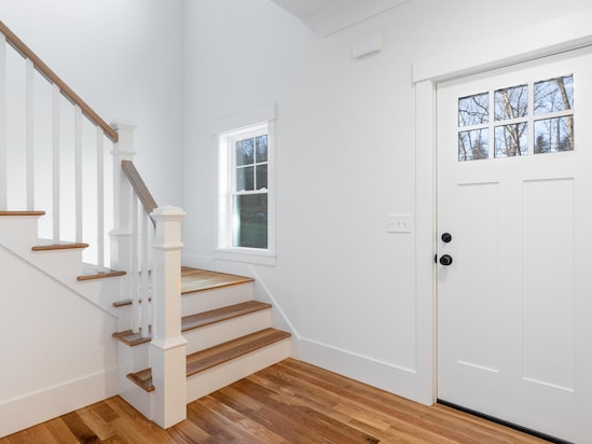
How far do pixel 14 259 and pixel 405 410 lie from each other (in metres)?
2.40

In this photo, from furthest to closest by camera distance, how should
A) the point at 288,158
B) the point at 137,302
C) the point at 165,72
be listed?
the point at 165,72 > the point at 288,158 > the point at 137,302

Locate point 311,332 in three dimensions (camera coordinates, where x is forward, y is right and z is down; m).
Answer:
(2.80, 0.12, 0.90)

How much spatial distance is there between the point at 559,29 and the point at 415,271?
4.80ft

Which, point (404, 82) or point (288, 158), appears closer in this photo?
point (404, 82)

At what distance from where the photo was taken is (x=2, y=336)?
5.93 ft

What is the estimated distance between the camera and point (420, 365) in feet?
7.18

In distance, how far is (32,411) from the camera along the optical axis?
1904 millimetres

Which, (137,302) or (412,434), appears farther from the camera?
(137,302)

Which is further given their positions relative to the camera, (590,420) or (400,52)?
(400,52)

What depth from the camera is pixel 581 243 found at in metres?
1.74

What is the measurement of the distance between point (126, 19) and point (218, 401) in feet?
12.7

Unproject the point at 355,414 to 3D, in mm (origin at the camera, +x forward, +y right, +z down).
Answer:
(2049, 350, 1138)

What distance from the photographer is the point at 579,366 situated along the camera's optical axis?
1.75 m

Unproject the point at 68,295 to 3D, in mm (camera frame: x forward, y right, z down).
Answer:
(2013, -1347, 436)

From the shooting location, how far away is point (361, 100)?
2.46 metres

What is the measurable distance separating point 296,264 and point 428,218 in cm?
119

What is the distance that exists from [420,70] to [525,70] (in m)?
0.56

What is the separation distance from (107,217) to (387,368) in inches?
121

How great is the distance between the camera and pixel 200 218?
12.7 feet

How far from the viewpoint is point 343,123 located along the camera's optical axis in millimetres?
2567

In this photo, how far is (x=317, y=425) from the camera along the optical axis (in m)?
1.94

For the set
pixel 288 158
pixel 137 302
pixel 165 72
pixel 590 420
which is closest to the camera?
pixel 590 420
